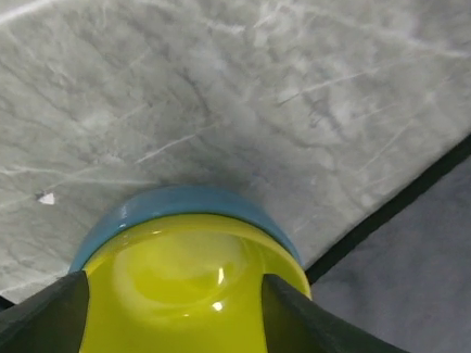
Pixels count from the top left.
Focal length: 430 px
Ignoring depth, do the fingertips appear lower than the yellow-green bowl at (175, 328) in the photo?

no

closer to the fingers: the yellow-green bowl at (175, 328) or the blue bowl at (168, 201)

the blue bowl

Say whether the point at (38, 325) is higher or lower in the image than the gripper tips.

lower

